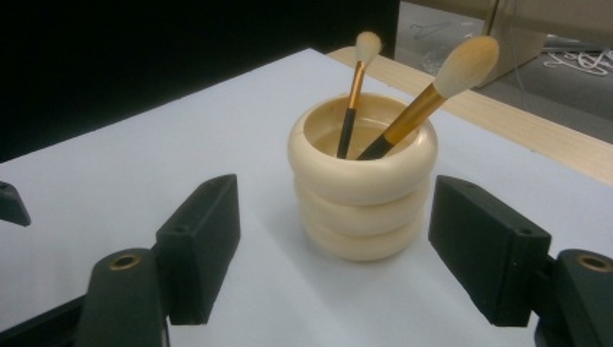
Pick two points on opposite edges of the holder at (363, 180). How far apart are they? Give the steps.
Real span ≈ 12.9 cm
Opposite edges: (338, 256), (375, 94)
Span in the image = √((375 − 338)² + (256 − 94)²) = 166 px
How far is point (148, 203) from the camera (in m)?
0.324
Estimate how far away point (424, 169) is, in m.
0.195
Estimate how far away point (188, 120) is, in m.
0.435
